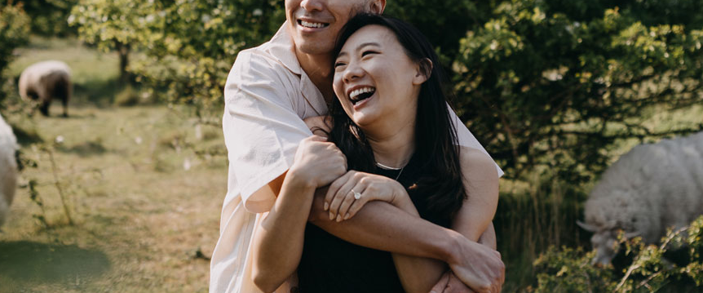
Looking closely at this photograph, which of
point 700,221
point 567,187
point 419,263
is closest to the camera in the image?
point 419,263

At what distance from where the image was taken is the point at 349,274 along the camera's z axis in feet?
7.64

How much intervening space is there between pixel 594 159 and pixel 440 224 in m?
5.72

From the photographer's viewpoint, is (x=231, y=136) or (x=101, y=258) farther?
(x=101, y=258)

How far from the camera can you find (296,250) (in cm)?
220

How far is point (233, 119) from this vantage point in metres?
2.50

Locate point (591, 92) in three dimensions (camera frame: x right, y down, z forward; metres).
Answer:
(2.39, -0.54, 7.17)

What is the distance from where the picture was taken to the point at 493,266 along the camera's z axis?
2.29 metres

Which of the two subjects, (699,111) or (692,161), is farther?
(699,111)

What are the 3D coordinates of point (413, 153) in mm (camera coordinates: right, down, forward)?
(223, 27, 2562)

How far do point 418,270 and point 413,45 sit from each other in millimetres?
783

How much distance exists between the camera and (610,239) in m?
6.80

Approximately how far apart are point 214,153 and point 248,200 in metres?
6.04

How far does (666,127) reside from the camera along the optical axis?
10.2 m

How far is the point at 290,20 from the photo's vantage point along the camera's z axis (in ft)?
9.21

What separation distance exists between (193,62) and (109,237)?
7.45 feet

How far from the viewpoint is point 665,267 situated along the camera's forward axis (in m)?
5.12

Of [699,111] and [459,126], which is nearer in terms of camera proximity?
[459,126]

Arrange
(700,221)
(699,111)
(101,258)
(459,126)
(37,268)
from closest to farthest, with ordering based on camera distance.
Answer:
(37,268)
(459,126)
(700,221)
(101,258)
(699,111)

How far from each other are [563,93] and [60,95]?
38.1 feet

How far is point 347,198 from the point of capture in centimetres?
215

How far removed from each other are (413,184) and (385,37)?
0.52 metres

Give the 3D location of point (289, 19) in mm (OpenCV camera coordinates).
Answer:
(-247, -505, 2819)
